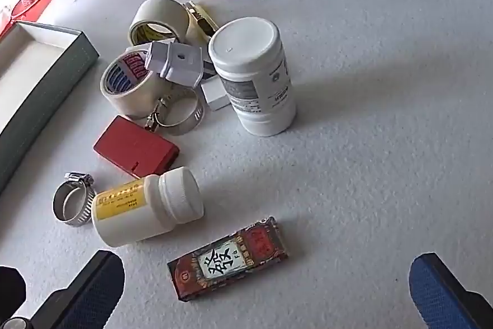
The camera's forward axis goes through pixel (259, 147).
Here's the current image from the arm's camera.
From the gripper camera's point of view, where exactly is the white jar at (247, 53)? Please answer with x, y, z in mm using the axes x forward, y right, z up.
(170, -9, 51)
